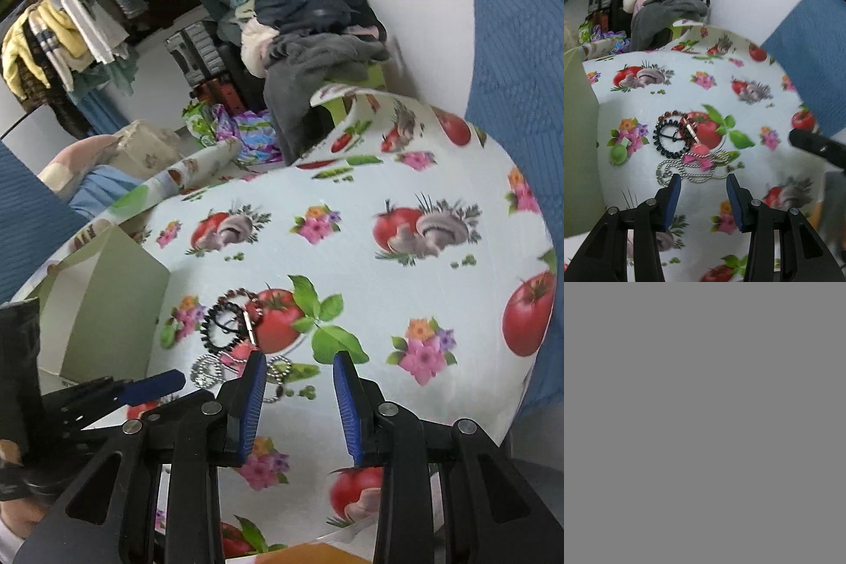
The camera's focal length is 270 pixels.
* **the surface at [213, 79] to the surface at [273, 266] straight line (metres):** 1.526
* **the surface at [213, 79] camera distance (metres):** 1.186
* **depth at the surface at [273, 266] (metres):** 0.281
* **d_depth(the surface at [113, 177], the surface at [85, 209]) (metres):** 0.077
